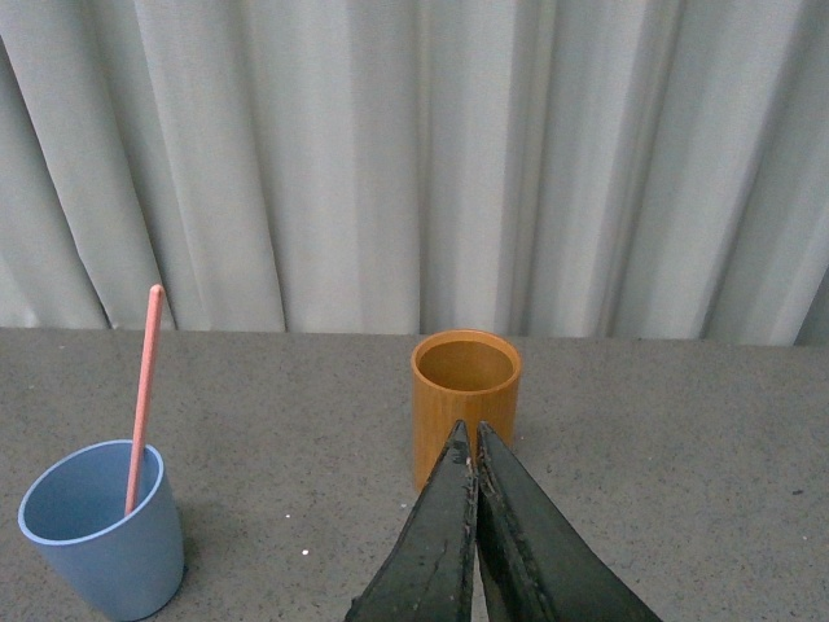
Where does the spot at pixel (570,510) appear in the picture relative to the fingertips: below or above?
below
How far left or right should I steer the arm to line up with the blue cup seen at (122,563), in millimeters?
183 mm to the left
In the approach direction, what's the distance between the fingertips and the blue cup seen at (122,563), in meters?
0.114 m
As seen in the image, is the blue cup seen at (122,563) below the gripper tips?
yes
